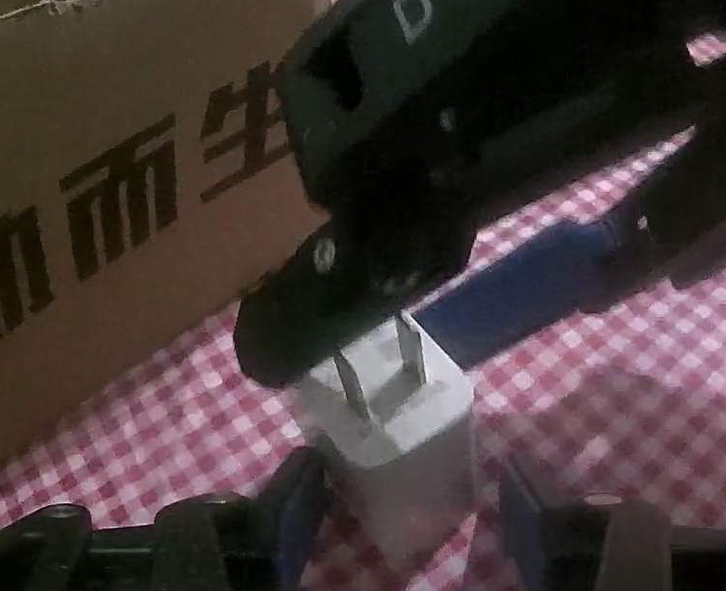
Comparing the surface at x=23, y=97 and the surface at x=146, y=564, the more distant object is the surface at x=23, y=97.
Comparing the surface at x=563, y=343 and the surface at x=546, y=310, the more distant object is the surface at x=563, y=343.
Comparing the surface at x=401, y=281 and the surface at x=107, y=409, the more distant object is the surface at x=107, y=409.
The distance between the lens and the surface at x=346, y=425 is 12.4cm.
